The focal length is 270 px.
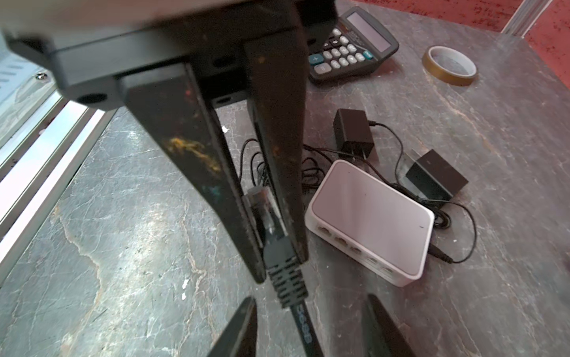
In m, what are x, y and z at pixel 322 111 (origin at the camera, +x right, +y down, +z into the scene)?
(0.048, -0.081, 0.335)

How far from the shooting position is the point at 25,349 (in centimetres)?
18.2

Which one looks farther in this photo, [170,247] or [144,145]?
[144,145]

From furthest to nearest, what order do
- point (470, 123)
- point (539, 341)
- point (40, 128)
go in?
point (470, 123) → point (40, 128) → point (539, 341)

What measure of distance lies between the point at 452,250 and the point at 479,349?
0.075 m

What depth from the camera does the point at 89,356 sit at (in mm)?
183

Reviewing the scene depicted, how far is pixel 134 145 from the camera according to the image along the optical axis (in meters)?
0.272

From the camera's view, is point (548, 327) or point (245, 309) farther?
point (548, 327)

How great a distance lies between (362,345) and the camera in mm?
200

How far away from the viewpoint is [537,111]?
0.402m

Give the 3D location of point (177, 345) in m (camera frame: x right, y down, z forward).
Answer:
(-0.070, 0.103, 0.190)

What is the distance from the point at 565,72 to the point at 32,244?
848 mm

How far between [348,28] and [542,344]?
0.420 meters

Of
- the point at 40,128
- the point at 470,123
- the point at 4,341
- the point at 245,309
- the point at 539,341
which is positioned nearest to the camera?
the point at 245,309

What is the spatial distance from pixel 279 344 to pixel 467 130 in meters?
0.345

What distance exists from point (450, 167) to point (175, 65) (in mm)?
288

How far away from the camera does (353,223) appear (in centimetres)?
22.6

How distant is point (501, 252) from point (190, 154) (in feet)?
1.007

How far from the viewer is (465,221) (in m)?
0.269

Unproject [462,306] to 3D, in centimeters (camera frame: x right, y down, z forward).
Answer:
(15.1, 10.1, 22.2)

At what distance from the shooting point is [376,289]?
22.2cm

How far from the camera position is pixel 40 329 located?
18.8 centimetres

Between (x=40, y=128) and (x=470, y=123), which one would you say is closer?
(x=40, y=128)
